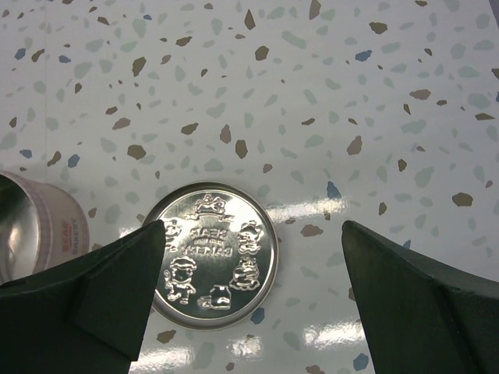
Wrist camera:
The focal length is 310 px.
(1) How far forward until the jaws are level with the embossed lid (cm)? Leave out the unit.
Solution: 5.8
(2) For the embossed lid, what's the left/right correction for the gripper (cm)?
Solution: left: 3.2
